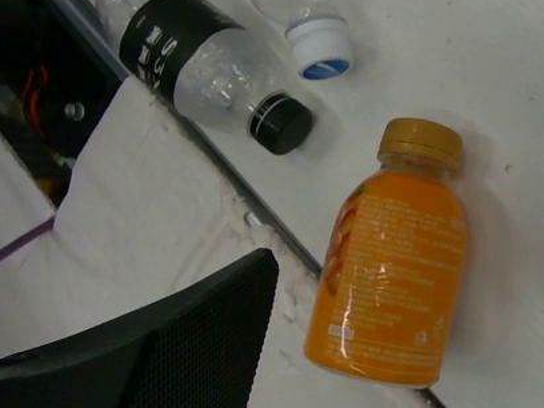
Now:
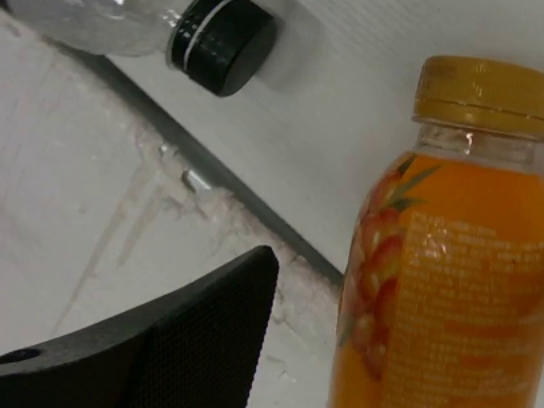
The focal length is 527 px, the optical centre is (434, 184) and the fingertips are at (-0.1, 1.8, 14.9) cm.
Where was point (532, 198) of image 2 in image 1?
[438, 194]
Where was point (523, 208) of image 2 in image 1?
[429, 197]
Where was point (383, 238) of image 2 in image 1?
[346, 212]
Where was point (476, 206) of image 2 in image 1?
[400, 191]
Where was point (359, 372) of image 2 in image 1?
[325, 295]
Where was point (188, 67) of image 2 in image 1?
[258, 135]
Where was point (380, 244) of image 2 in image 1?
[344, 216]
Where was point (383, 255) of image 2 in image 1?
[345, 221]
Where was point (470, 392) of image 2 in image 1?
[386, 301]
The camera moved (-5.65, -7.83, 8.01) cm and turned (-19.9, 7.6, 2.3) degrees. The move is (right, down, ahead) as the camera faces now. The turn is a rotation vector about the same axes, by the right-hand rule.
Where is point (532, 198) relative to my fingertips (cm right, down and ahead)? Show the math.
Match in image 1: (438, 194)
Lens distortion: small
With the camera's turn undone = (438, 194) rotated by (19.9, -7.6, -2.3) degrees = (362, 5)
Shift in y = 5 - 198 = -193 px
Pixels from centre = 5 - 184 = -179 px
Depth = (focal length × move down - pixels from centre × move ahead) / shift = (527 × (-7.83) - (-179) × 8.01) / (-193) = (-4126.41 - (-1433.79)) / (-193) = -2692.62 / (-193) = 14.0 cm
Right of the camera = (x - centre x) × depth / focal length = (532 - 434) × 14.0 / 527 = 2.6 cm
Down from the camera = (y - centre y) × depth / focal length = (198 - 184) × 14.0 / 527 = 0.4 cm
From the fingertips = (right, down, depth) - fingertips = (2.6, 0.4, 14.0) - (-0.1, 1.8, 14.9) = (2.7, -1.4, -0.9) cm
Between the fingers? maybe
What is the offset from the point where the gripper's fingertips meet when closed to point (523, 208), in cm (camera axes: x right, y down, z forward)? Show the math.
Match in image 1: (429, 197)
Lens distortion: small
With the camera's turn undone = (429, 197) rotated by (19.9, -7.6, -2.3) degrees = (352, 8)
Shift in y = 8 - 208 = -200 px
Pixels from centre = 8 - 184 = -176 px
Depth = (focal length × move down - pixels from centre × move ahead) / shift = (527 × (-7.83) - (-176) × 8.01) / (-200) = (-4126.41 - (-1409.76)) / (-200) = -2716.65 / (-200) = 13.6 cm
Right of the camera = (x - centre x) × depth / focal length = (523 - 434) × 13.6 / 527 = 2.3 cm
Down from the camera = (y - centre y) × depth / focal length = (208 - 184) × 13.6 / 527 = 0.6 cm
From the fingertips = (right, down, depth) - fingertips = (2.3, 0.6, 13.6) - (-0.1, 1.8, 14.9) = (2.4, -1.2, -1.3) cm
Between the fingers? maybe
